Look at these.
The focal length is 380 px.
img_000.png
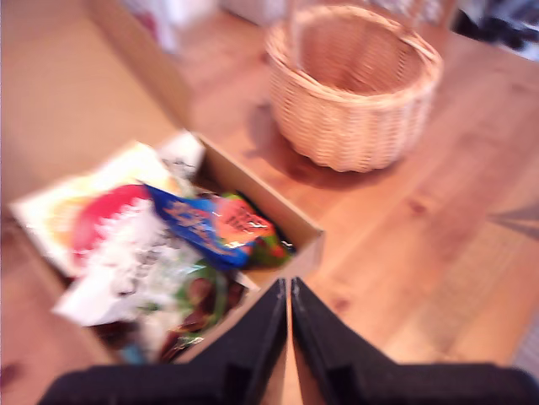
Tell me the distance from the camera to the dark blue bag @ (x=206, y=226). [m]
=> About 0.355 meters
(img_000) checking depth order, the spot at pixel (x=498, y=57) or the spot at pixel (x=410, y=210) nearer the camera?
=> The spot at pixel (x=410, y=210)
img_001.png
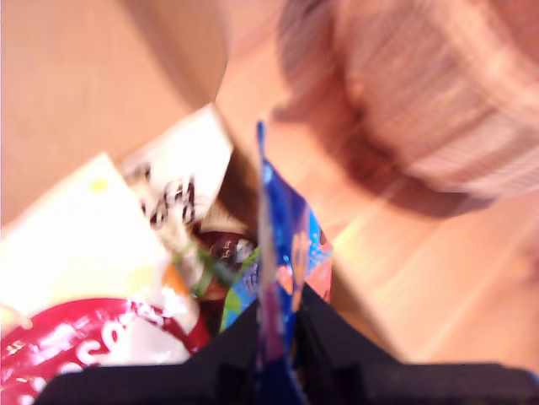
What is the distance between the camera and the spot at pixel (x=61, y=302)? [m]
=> About 0.147 meters
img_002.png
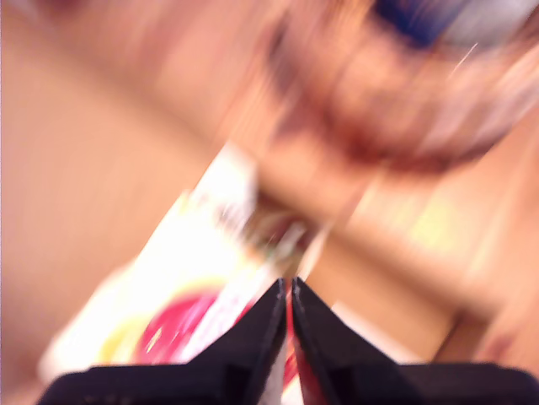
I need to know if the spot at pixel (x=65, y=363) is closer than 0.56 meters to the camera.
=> Yep
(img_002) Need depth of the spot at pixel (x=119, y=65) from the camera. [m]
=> About 0.378 meters
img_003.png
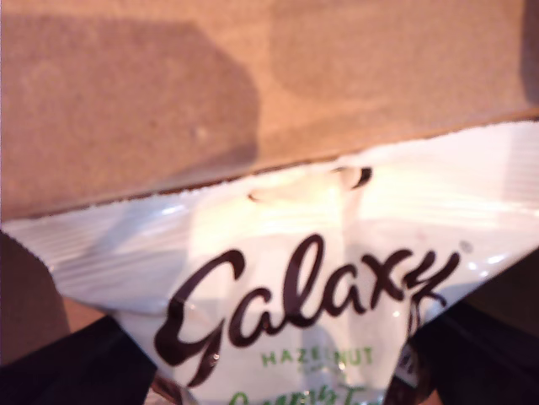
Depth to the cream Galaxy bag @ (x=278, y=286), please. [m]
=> About 0.078 meters
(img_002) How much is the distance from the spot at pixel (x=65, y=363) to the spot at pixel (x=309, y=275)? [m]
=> About 0.215 meters
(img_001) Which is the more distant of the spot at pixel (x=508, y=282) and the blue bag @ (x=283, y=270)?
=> The spot at pixel (x=508, y=282)
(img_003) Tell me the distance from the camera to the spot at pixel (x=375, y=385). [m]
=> About 0.078 meters
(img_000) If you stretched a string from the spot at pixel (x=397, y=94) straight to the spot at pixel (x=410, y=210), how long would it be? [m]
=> About 0.136 meters
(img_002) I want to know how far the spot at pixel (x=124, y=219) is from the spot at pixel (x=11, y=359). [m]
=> About 0.152 meters
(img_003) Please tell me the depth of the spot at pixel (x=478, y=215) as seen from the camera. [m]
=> About 0.077 meters
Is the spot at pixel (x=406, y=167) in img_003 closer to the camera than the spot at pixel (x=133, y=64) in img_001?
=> Yep
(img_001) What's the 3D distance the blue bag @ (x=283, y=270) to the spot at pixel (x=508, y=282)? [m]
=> About 0.237 meters
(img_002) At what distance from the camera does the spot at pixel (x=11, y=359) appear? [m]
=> About 0.326 meters
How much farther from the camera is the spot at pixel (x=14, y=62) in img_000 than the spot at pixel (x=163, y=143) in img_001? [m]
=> 0.238 meters
